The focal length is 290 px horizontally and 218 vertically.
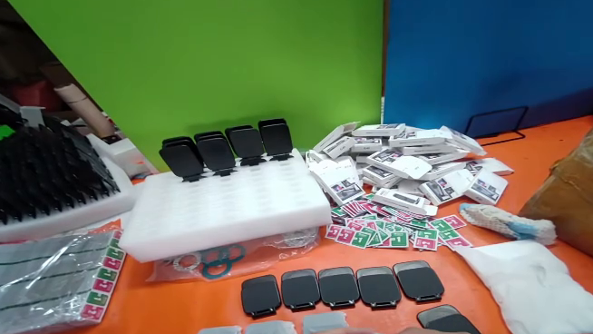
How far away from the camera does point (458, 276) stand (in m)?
0.39

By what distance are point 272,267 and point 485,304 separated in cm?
33.3

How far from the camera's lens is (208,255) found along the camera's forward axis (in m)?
0.52

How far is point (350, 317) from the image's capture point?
0.35 meters

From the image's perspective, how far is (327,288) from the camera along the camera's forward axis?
40.2 centimetres

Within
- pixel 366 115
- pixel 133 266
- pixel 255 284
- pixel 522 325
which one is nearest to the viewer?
pixel 522 325

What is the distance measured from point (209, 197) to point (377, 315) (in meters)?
0.40

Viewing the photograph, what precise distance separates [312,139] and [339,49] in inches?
8.91

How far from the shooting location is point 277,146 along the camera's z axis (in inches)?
25.59

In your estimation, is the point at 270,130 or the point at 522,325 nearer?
the point at 522,325

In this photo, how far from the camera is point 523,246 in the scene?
40.4 centimetres

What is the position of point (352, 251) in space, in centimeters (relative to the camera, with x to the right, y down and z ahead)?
(9.7, 19.2, 47.0)

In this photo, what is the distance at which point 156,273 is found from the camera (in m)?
0.50

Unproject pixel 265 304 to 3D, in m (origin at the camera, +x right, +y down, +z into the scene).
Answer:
(-0.049, 0.275, 0.396)

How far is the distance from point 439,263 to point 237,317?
13.24 inches

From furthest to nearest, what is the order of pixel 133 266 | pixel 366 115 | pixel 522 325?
pixel 366 115
pixel 133 266
pixel 522 325

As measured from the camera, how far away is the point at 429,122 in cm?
72.3

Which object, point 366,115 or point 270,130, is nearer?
point 270,130

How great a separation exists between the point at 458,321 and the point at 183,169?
0.59 m

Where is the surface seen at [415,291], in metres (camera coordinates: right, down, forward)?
(0.174, 0.236, 0.368)

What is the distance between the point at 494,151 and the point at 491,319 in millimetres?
772

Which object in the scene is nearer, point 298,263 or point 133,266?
point 298,263

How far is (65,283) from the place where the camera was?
1.546 ft
